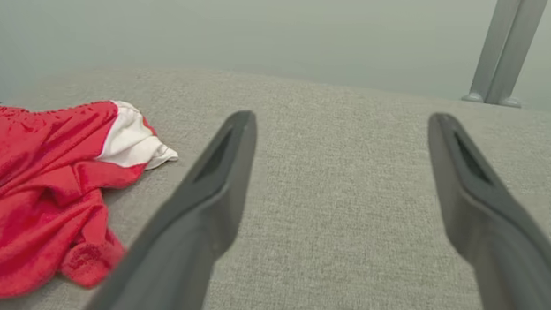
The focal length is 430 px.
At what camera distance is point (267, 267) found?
0.245 metres

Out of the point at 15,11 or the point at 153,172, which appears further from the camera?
the point at 15,11

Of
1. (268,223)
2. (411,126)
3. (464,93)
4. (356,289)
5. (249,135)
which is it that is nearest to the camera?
(249,135)

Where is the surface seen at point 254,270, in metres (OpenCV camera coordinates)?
(-0.010, 0.062, 0.243)

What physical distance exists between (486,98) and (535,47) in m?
0.116

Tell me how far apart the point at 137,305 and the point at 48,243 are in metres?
0.193

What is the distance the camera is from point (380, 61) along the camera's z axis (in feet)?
2.323

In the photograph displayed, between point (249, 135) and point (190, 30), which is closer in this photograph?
point (249, 135)

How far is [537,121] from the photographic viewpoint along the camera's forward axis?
40.1 cm

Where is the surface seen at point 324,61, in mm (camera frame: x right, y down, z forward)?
(84, -161, 726)

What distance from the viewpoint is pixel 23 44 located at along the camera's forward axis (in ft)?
2.680

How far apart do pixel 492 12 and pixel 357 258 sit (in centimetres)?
55.7

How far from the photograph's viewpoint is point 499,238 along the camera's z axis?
0.068 m

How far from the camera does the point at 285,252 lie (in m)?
0.254

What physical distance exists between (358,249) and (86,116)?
0.631ft

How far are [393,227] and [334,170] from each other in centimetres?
6.2

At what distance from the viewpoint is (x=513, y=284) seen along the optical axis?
63 mm

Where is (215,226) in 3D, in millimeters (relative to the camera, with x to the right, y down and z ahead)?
(-11, 13, 83)

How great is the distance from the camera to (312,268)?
9.65 inches

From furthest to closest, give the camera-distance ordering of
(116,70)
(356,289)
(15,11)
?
(15,11)
(116,70)
(356,289)

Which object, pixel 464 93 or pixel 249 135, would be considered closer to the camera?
pixel 249 135

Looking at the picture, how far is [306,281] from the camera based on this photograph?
23.9 centimetres

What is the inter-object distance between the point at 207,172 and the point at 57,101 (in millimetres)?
354
